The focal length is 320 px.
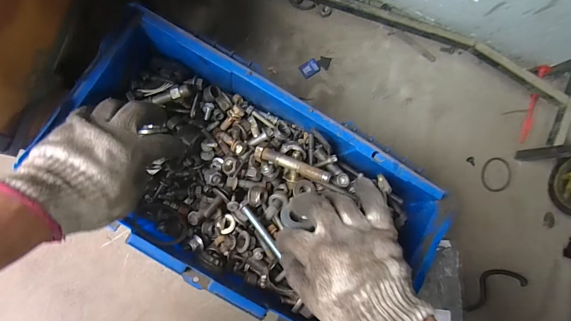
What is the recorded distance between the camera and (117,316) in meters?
0.44

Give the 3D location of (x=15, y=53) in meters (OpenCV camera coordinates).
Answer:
(-0.274, -0.109, 0.309)

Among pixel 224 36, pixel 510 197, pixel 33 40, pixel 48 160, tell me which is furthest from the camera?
pixel 510 197

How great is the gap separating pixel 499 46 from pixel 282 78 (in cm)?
38.8

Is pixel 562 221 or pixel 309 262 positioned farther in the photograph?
pixel 562 221

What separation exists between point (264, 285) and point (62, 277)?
0.33 metres

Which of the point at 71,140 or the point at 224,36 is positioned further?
the point at 224,36

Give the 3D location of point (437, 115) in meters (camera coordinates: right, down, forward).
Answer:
(0.260, -0.077, 0.572)

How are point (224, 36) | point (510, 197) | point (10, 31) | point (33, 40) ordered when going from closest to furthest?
point (10, 31)
point (33, 40)
point (224, 36)
point (510, 197)

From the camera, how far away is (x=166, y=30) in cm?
35.0

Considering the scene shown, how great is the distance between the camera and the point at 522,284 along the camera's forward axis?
555 millimetres

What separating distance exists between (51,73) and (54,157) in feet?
0.61

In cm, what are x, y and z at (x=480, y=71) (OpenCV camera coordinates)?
(34.0, -15.5, 58.8)

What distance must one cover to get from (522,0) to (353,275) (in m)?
0.49

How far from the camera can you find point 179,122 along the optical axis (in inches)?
15.70

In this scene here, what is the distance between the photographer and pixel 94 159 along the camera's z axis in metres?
0.26

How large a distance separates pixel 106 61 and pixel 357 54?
0.40m

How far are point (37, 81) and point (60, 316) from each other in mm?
329

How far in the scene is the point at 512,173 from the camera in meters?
0.59

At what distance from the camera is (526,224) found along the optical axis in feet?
1.94

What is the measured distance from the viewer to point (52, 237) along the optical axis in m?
0.23

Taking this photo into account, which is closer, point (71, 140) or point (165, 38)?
point (71, 140)

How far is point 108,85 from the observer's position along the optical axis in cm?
36.5
